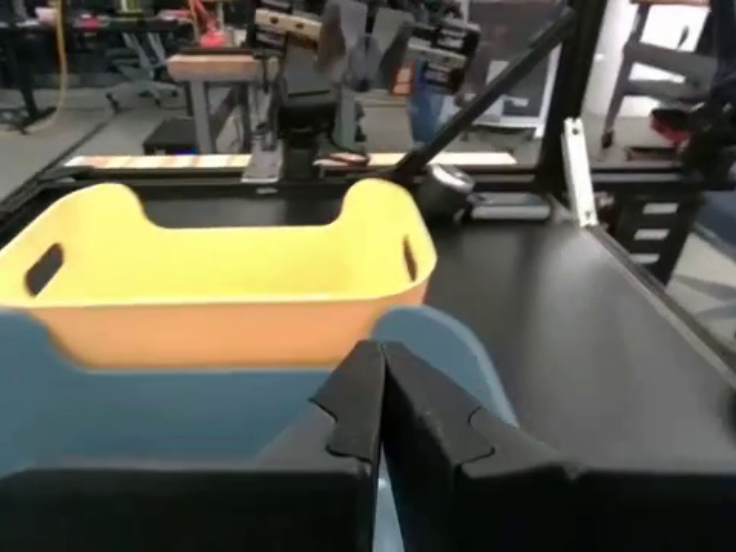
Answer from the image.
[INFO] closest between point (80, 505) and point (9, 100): point (80, 505)
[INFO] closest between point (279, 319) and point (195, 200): point (279, 319)
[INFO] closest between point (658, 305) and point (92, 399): point (92, 399)
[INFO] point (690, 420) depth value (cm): 42.5
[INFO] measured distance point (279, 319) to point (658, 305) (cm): 48.4
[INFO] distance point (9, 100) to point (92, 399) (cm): 522.8
